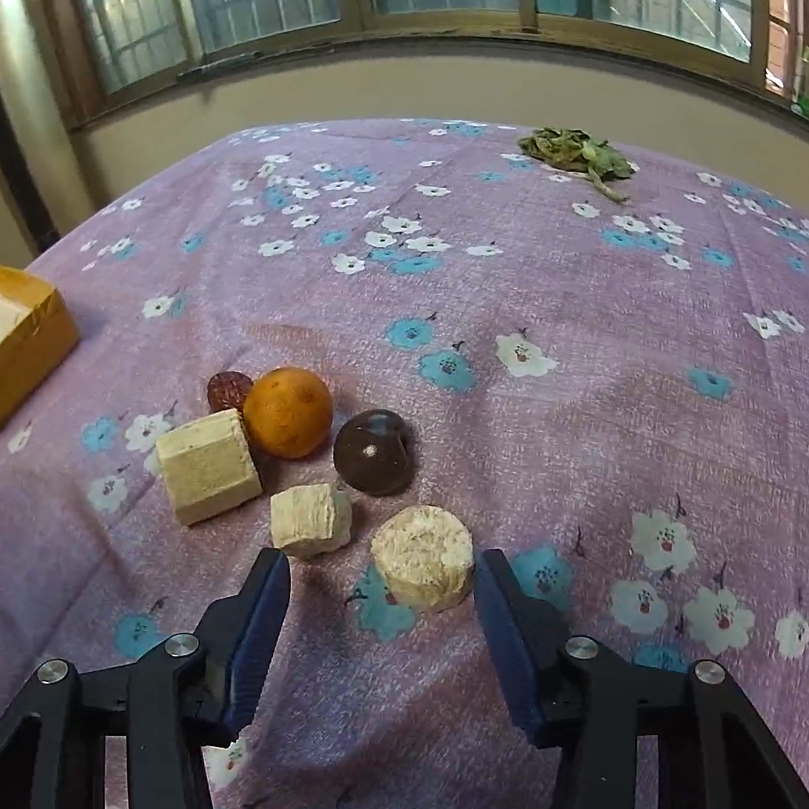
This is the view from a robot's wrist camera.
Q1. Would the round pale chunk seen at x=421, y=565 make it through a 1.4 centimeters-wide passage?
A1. no

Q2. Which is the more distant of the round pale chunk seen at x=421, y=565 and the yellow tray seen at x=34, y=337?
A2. The yellow tray is more distant.

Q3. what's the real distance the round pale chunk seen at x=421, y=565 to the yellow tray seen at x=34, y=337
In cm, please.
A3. It's about 25.7 centimeters.

